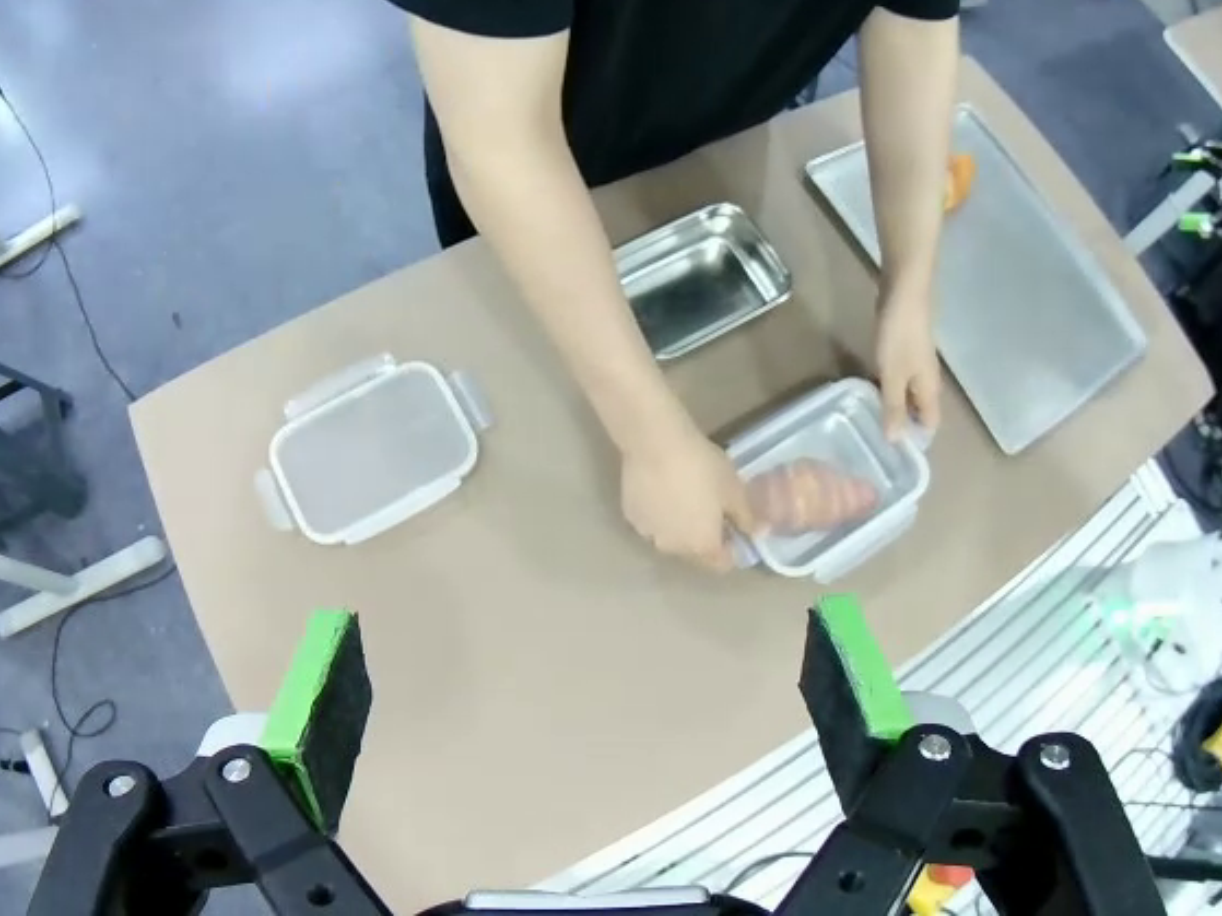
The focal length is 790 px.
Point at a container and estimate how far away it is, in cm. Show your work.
Location: (374, 444)
Edges: (263, 501), (478, 393)
Size in the image = sqrt((478 - 263)**2 + (501 - 393)**2) = 241 px
Physical size ~ 23.5 cm
Depth = focal length * physical size / size in the image = 790 * 23.5 / 241 = 77.0 cm
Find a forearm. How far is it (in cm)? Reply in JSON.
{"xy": [908, 57], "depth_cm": 63.5}
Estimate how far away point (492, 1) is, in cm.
47.1
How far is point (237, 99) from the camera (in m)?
1.991
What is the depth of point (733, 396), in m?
0.783
